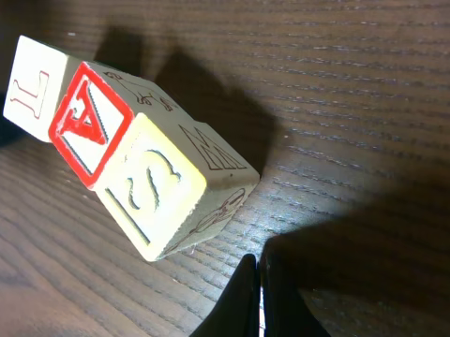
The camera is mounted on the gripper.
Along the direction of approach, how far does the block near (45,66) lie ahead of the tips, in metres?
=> Approx. 0.032 metres.
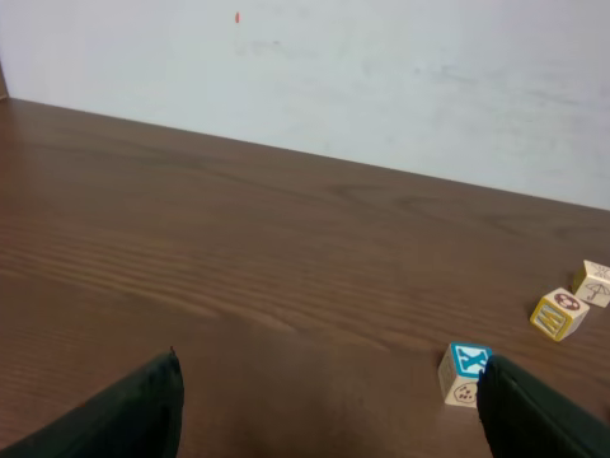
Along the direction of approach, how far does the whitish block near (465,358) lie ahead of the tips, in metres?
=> Approx. 0.144 metres.
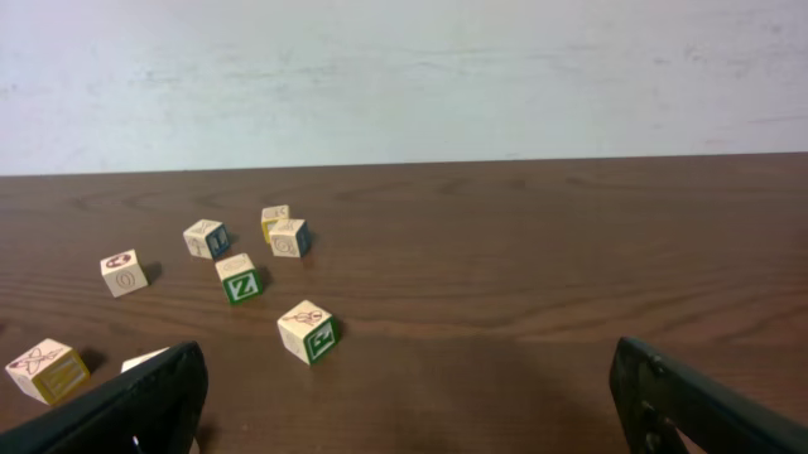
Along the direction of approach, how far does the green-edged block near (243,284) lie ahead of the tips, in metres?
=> Approx. 0.239 metres.
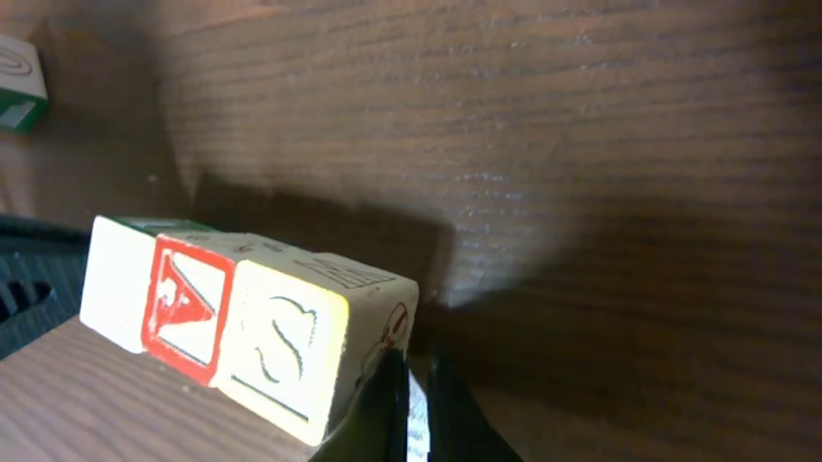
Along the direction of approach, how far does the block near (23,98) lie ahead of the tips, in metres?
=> Approx. 0.115 metres.
